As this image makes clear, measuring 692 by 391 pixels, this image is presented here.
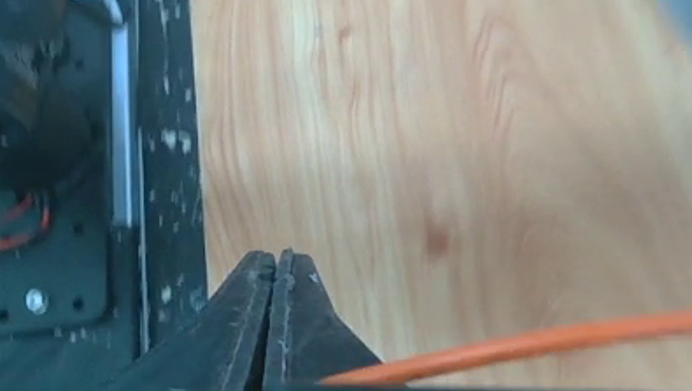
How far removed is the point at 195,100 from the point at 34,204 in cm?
10.8

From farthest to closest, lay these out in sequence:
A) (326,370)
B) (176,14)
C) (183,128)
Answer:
(176,14), (183,128), (326,370)

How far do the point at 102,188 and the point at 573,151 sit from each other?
0.791ft

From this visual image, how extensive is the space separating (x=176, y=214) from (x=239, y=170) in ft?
0.152

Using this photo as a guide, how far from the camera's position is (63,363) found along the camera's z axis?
364 mm

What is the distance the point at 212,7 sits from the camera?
0.436 meters

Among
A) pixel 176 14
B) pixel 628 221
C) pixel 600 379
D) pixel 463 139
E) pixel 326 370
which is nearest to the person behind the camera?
pixel 326 370

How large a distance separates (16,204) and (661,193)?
1.065 feet

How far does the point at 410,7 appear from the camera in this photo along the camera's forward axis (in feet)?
1.378

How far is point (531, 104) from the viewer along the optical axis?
0.390 metres

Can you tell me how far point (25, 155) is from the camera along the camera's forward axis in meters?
0.345

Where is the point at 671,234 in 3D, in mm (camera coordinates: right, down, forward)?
(150, 18, 358)

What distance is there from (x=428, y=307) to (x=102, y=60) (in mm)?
230

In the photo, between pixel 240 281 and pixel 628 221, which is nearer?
pixel 240 281

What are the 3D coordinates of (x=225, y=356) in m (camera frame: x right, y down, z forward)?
(-0.015, 0.019, 0.091)

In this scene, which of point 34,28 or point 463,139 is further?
point 463,139

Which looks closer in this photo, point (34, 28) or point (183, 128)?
point (34, 28)

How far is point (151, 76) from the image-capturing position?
445mm

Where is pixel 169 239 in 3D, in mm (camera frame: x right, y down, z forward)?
(-97, 24, 405)

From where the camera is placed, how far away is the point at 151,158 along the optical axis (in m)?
0.425

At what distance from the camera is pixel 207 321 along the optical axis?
103 mm

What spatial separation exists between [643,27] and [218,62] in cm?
22.9

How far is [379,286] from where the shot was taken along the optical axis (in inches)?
14.36
